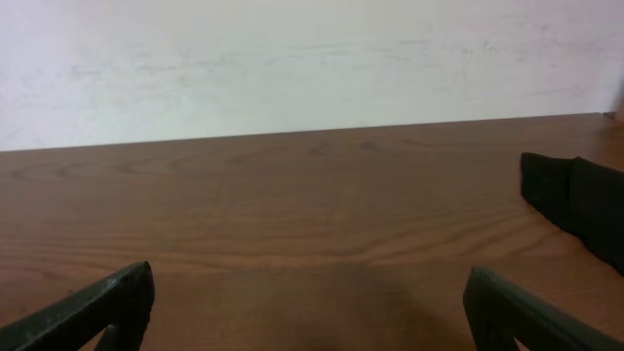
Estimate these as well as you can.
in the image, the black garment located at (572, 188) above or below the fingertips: above
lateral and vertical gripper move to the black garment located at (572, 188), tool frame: right 32 cm, down 10 cm
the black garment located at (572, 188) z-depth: 38 cm
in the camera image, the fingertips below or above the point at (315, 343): above
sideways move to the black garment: right 32 cm
